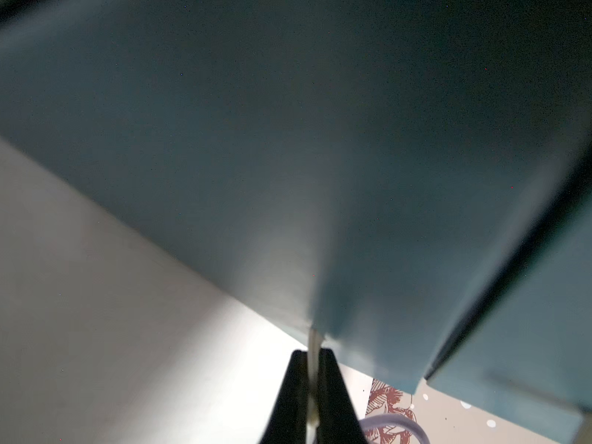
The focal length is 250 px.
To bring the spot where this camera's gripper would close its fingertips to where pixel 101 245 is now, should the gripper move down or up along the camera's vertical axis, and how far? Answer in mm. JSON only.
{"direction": "up", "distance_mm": 43}

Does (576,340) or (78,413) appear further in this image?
(78,413)

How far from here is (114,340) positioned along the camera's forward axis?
0.069 meters

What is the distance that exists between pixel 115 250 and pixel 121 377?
0.034m

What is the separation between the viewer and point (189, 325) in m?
0.089

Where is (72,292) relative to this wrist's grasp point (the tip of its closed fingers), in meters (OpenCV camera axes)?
(-0.056, -0.034, -0.037)

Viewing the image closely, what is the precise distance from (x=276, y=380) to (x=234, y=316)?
0.069m

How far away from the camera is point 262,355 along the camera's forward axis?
0.437 feet

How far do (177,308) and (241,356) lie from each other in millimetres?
48

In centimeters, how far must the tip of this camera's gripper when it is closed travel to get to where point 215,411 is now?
4.9

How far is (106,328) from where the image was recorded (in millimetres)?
67

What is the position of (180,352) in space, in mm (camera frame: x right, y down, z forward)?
(-38, 41, 87)

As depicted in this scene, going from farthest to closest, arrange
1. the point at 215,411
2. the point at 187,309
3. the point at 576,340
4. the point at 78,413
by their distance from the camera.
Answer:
the point at 215,411, the point at 187,309, the point at 78,413, the point at 576,340

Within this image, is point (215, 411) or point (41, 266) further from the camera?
point (215, 411)

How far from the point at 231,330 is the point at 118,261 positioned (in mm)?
57

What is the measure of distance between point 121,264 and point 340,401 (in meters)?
0.067

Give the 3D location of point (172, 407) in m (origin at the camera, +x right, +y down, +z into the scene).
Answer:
(-0.041, 0.059, 0.089)

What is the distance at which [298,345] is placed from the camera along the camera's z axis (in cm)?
16.9

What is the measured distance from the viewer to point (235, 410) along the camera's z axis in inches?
4.73

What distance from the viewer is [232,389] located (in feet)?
0.379

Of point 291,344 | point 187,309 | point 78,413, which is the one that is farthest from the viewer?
point 291,344

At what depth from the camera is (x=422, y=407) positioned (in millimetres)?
564

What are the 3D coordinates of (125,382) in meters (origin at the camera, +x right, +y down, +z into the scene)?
(-0.047, 0.041, 0.073)

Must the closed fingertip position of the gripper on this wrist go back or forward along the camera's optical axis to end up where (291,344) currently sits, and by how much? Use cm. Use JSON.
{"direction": "forward", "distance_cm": 6.5}

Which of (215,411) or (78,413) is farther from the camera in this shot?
(215,411)

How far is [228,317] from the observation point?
4.15 inches
